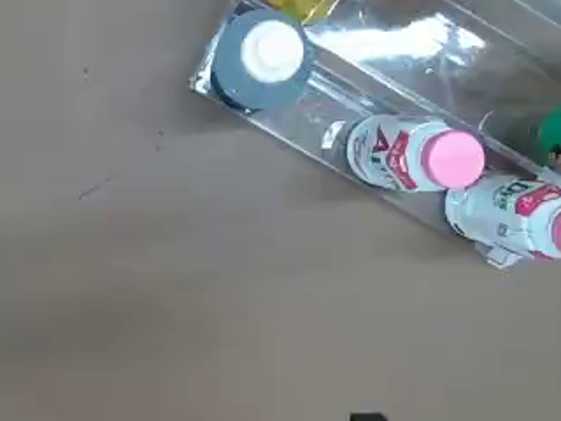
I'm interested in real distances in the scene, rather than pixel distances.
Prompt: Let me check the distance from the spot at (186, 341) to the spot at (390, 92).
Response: about 12.1 in

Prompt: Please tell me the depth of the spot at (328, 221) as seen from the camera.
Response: about 26.6 in

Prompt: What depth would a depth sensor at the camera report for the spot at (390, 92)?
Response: about 23.9 in

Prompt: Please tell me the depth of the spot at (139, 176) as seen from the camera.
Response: about 25.4 in

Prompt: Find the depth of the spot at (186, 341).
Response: about 26.4 in

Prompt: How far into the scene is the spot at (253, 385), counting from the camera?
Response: about 27.0 in

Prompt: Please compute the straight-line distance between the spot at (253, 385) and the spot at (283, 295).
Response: about 3.7 in

